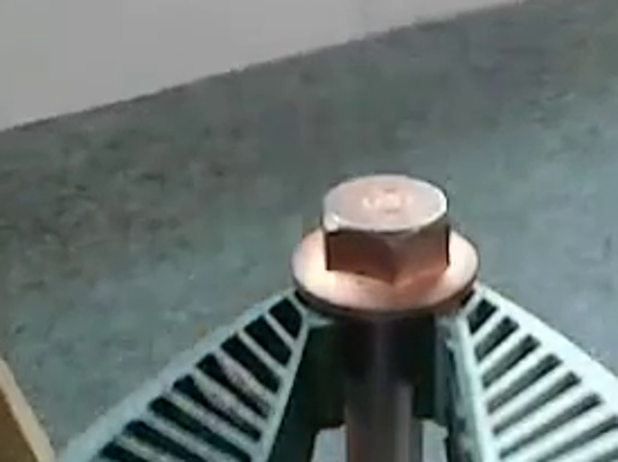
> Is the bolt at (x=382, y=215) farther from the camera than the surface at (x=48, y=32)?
no
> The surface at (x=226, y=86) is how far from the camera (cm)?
The surface at (x=226, y=86) sits about 51.3 cm away.
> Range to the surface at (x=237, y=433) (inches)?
3.9 in from the camera.
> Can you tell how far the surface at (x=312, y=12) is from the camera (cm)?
That's 52.6 cm.
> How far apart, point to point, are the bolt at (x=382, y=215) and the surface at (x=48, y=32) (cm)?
Just about 38.1 cm.
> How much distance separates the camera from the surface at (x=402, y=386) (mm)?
Close to 111 mm.
